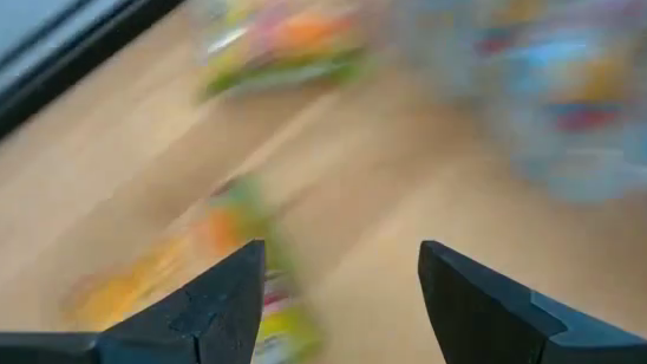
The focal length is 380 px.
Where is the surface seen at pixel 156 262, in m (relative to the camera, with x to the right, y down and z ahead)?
(-0.093, 0.045, 0.208)

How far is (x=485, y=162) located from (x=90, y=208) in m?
0.269

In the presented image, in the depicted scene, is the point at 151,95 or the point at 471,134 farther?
the point at 151,95

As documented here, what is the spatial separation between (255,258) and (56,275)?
8.74 inches

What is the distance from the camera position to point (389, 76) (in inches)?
11.12

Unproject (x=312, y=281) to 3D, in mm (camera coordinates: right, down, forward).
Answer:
(-7, 61, 232)

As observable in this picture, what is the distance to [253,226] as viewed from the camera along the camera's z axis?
236 mm

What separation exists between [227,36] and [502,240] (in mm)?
220

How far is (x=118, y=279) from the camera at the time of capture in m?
0.209

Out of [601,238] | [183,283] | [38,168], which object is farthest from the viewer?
[38,168]

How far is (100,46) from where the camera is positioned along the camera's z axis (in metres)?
0.290

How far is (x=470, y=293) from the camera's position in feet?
0.259

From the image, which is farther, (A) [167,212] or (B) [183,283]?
(A) [167,212]

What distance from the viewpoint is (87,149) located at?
0.273 metres

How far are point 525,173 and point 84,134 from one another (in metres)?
0.312

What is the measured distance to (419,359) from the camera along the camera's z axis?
213mm

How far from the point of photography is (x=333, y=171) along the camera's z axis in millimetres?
257

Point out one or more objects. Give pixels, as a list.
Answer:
- blurred yellow-green packet (289, 327)
